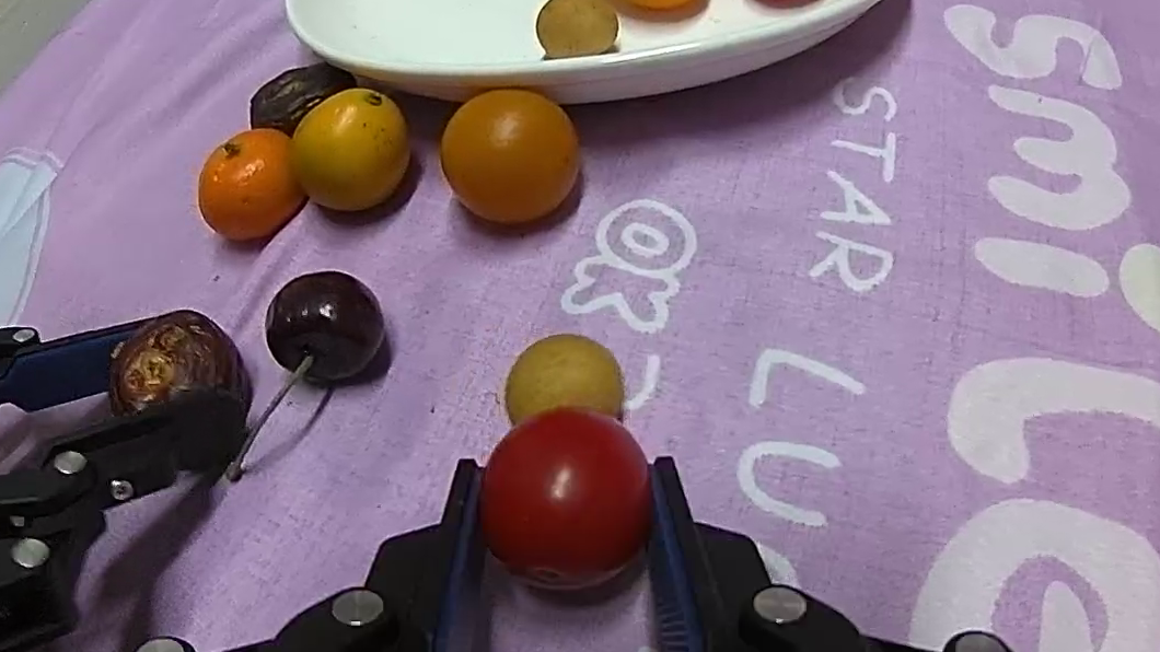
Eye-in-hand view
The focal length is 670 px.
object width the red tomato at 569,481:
3 centimeters.
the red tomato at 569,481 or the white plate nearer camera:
The red tomato.
